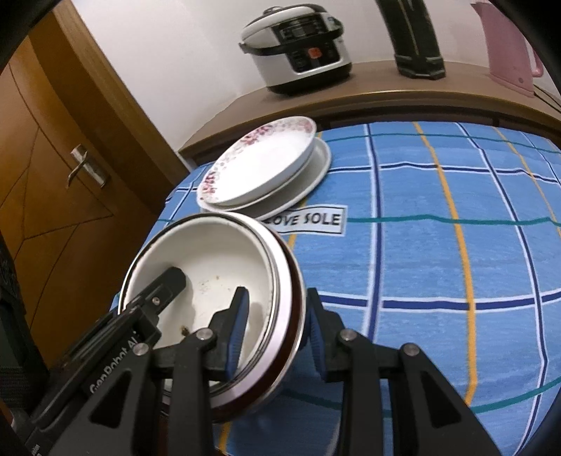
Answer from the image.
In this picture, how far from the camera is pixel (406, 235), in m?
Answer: I'd estimate 0.157 meters.
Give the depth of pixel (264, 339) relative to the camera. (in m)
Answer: Pixel (264, 339) sits about 0.078 meters away.
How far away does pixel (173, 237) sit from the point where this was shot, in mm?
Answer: Close to 134 millimeters.
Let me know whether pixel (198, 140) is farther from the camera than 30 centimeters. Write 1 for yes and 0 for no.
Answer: 1
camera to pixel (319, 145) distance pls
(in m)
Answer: Maybe 0.285 meters.
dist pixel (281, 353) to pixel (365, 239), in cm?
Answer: About 13.1 centimeters.
